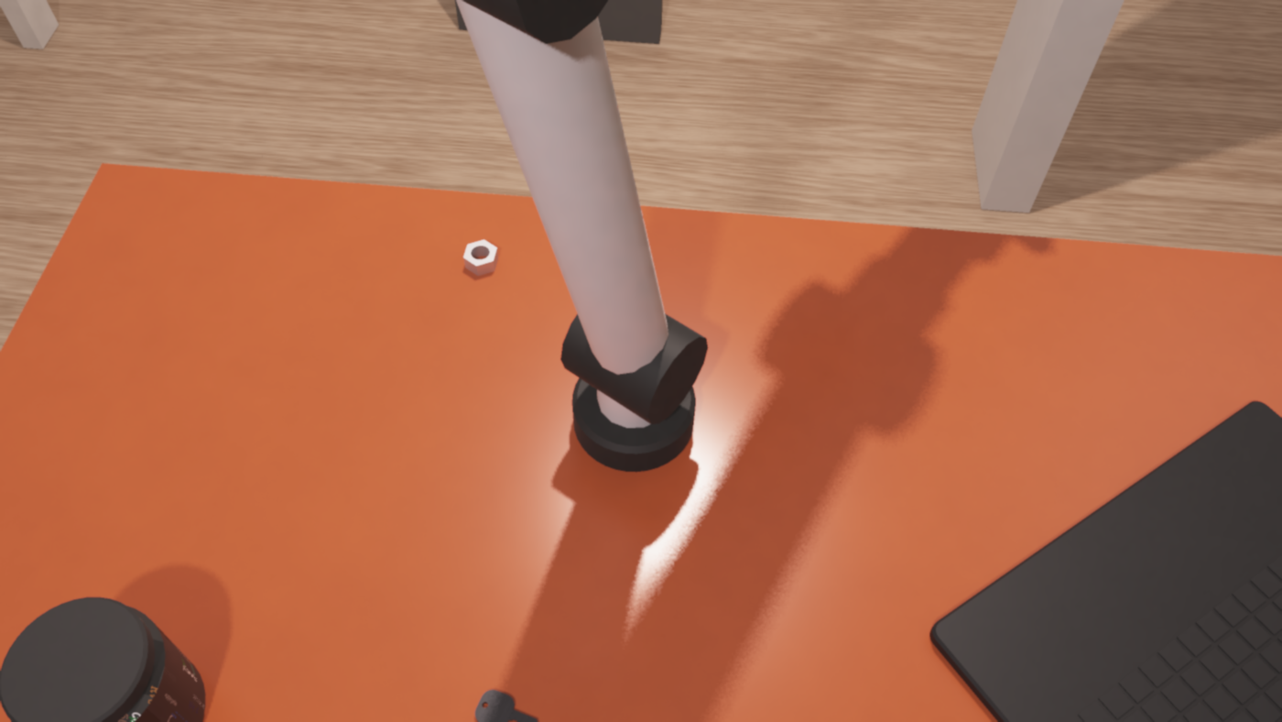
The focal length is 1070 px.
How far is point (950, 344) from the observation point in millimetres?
881

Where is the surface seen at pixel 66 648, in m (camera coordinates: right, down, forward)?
(-0.332, 0.166, 0.620)

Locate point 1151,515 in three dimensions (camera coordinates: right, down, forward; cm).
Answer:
(37.1, 11.2, 78.0)

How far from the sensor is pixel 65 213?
1944 mm

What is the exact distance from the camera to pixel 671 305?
0.901 m

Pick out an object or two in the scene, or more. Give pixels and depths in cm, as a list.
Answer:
- nut [480,251]: 92.4 cm

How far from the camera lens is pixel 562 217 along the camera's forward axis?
1.802 feet

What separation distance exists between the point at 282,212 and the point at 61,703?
48.0 cm

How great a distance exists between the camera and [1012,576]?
751mm

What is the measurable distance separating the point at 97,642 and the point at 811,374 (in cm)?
53.4

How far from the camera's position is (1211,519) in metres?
0.779

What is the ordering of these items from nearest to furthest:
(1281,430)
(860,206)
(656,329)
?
(656,329) → (1281,430) → (860,206)

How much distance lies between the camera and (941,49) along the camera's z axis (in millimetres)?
2242

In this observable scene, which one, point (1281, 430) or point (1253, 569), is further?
point (1281, 430)

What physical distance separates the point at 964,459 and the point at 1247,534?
7.92 inches

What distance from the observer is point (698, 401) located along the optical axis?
84.6 cm

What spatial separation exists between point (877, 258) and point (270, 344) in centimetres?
51.6

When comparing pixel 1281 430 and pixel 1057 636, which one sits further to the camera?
pixel 1281 430
